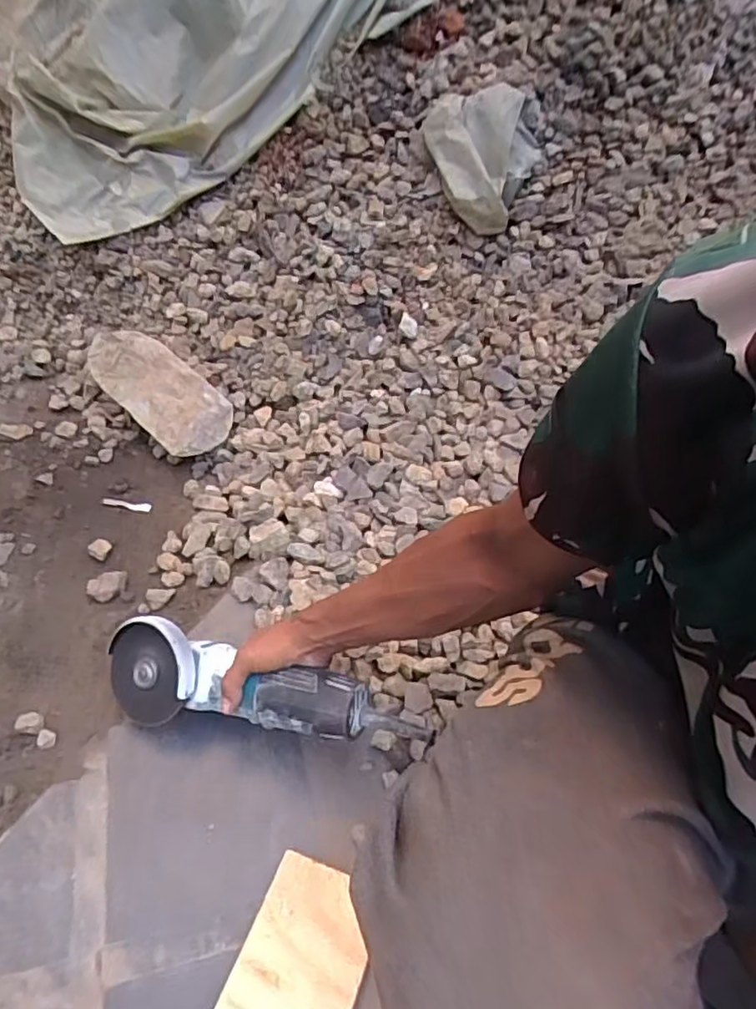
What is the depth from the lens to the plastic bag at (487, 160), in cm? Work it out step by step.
Edge pixels: (455, 94), (491, 236)
Actual size across the view ≈ 24.0 cm
Size in the image = √((491 − 455)² + (236 − 94)²) = 146 px
Focal length ≈ 630 px
Distance from the camera = focal length × actual size / size in the image = 630 × 24.0 / 146 = 103.6 cm
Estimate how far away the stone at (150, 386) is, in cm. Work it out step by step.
Edge pixels: (99, 332), (218, 446)
Actual size across the view ≈ 26.1 cm
Size in the image = √((218 − 99)² + (446 − 332)²) = 165 px
Distance from the camera = focal length × actual size / size in the image = 630 × 26.1 / 165 = 99.7 cm
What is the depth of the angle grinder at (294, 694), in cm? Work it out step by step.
Edge pixels: (123, 713), (432, 733)
Actual size across the view ≈ 30.6 cm
Size in the image = √((432 − 123)² + (733 − 713)²) = 310 px
Distance from the camera = focal length × actual size / size in the image = 630 × 30.6 / 310 = 62.2 cm
